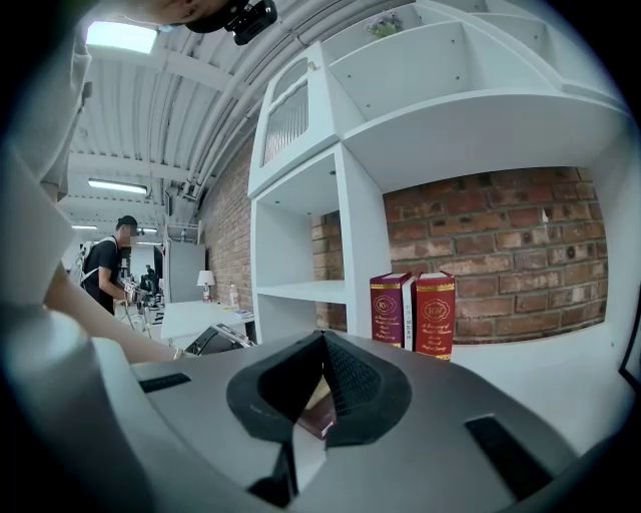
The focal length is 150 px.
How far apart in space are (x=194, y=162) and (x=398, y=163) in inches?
96.51

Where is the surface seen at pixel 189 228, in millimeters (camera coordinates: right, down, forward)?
(-2341, -498, 2126)

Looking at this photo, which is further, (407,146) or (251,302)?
(251,302)

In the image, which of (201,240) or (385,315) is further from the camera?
(201,240)

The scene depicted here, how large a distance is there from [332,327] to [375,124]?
0.63 meters

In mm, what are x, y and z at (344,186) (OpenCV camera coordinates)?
(31, -104, 209)

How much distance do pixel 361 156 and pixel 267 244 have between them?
0.31 m

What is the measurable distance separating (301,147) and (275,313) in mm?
398

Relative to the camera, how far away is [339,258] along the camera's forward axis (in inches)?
22.34

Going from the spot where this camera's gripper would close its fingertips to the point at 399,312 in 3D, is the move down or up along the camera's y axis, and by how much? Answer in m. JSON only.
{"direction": "down", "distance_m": 0.028}

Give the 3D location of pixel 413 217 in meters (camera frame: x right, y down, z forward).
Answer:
(0.270, -0.118, 0.407)

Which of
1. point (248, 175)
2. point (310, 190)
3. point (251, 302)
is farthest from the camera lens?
point (248, 175)

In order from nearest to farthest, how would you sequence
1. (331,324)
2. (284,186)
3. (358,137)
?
1. (358,137)
2. (284,186)
3. (331,324)

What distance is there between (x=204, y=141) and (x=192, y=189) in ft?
4.83

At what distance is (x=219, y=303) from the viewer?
139.6 centimetres

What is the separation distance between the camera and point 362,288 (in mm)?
214

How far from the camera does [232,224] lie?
4.233ft

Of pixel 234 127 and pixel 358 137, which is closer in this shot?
pixel 358 137

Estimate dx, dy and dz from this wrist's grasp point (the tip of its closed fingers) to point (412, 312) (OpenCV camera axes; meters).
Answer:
(0.129, 0.022, 0.077)

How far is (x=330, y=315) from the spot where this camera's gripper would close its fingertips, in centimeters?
51.3

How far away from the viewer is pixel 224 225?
4.765 feet

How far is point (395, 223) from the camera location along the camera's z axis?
0.44 m

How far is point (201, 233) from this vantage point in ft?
7.81

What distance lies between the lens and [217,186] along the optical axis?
185.8cm

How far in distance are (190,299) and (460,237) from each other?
2.52 metres

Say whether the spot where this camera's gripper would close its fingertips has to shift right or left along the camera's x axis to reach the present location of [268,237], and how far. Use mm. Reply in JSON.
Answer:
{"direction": "left", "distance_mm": 142}

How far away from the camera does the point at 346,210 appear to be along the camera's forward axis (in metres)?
0.21
